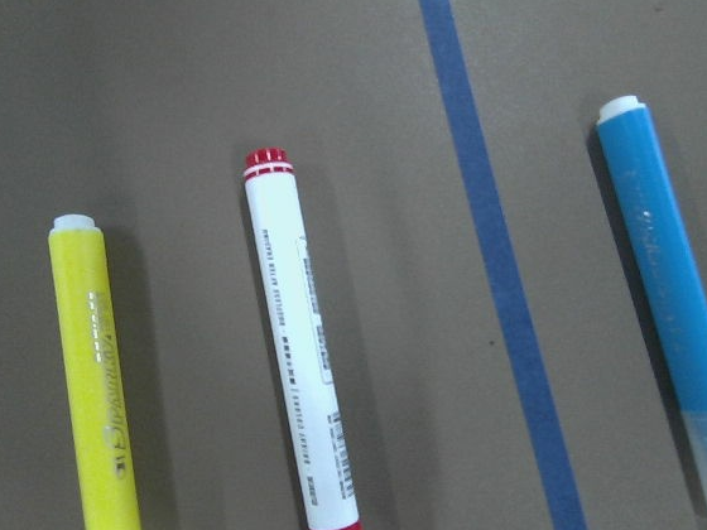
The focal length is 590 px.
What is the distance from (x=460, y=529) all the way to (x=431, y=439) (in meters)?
0.03

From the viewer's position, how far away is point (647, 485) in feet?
0.59

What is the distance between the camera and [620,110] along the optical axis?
182 mm

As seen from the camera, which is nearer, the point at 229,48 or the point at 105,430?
the point at 105,430

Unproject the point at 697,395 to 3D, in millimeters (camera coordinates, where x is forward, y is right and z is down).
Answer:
(172, 100, 38)

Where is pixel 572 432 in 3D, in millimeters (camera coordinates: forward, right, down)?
(180, 67, 51)

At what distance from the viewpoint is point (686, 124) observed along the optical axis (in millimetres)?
194

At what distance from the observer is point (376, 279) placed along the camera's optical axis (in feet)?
0.61

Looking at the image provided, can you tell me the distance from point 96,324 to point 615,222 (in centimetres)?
16.3

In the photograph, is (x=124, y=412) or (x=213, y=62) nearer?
(x=124, y=412)

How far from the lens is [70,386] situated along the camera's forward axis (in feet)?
0.55

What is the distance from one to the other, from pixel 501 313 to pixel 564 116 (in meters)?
0.07

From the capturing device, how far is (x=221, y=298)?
0.606 feet

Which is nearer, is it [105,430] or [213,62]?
[105,430]

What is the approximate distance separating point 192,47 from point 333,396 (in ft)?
0.40

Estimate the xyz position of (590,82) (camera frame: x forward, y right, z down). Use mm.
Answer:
(196, 77, -60)

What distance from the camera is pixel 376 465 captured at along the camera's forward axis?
0.587 feet

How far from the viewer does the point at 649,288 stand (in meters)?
0.18

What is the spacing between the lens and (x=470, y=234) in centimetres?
18.8

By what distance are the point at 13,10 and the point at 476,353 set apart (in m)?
0.19

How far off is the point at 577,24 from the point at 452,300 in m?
0.10
